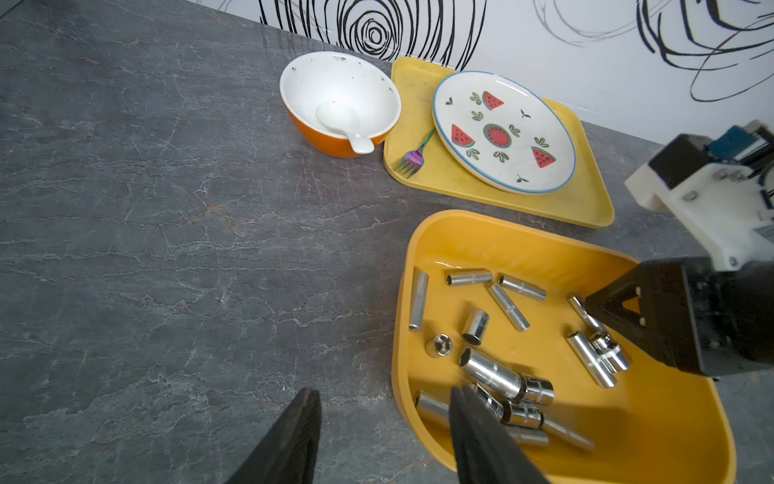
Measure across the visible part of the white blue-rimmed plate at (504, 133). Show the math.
Real size: about 20.4 cm
Edge pixels: (438, 86), (568, 181)
Size in the image = sqrt((568 - 438)^2 + (181 - 86)^2) = 161 px
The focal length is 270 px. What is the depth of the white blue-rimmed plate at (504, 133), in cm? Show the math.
Depth = focal length * real size / size in the image = 270 * 20.4 / 161 = 34.2 cm
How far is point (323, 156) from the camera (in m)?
0.297
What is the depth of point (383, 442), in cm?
19.6
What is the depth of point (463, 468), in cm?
8.1
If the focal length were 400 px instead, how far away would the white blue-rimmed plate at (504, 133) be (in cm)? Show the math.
Depth = focal length * real size / size in the image = 400 * 20.4 / 161 = 50.7 cm
